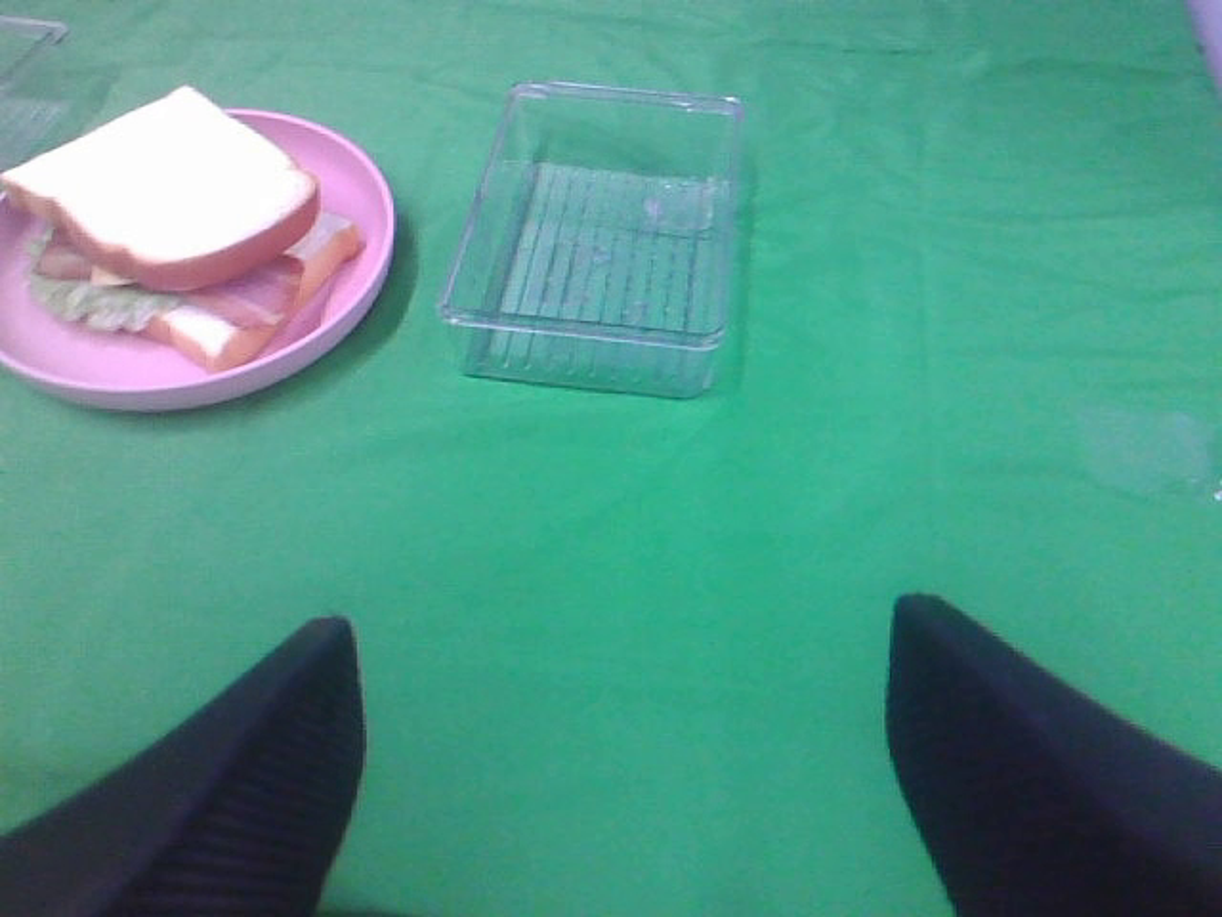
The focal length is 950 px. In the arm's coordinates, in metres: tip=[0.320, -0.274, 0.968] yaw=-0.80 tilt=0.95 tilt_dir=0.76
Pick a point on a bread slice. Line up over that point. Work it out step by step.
Bread slice: at (172, 195)
Spot straight below the gripper: (579, 913)
Error right in the image ~ -0.198 m
Error up in the image ~ 0.307 m
Image right, in the arm's axes = (cos(yaw), sin(yaw)) = (cos(-0.80), sin(-0.80)) = (0.697, -0.717)
Image up, in the arm's axes = (-sin(yaw), cos(yaw)) = (0.717, 0.697)
Move = error right * image right + error up * image up = -0.198 * (0.697, -0.717) + 0.307 * (0.717, 0.697) = (0.082, 0.356) m
Target = tip + move = (0.320, -0.274) + (0.082, 0.356) = (0.402, 0.082) m
Length of the move = sqrt(0.082**2 + 0.356**2) = 0.365 m
Lined up already (within 0.02 m)? 0.365 >= 0.02, so no
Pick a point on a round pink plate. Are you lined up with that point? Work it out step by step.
Round pink plate: at (79, 363)
Spot straight below the gripper: (579, 913)
Error right in the image ~ -0.240 m
Error up in the image ~ 0.237 m
Image right, in the arm's axes = (cos(yaw), sin(yaw)) = (cos(-0.80), sin(-0.80)) = (0.697, -0.717)
Image up, in the arm's axes = (-sin(yaw), cos(yaw)) = (0.717, 0.697)
Move = error right * image right + error up * image up = -0.240 * (0.697, -0.717) + 0.237 * (0.717, 0.697) = (0.003, 0.337) m
Target = tip + move = (0.320, -0.274) + (0.003, 0.337) = (0.323, 0.063) m
Length of the move = sqrt(0.003**2 + 0.337**2) = 0.337 m
Lined up (within 0.02 m)? 0.337 >= 0.02, so no
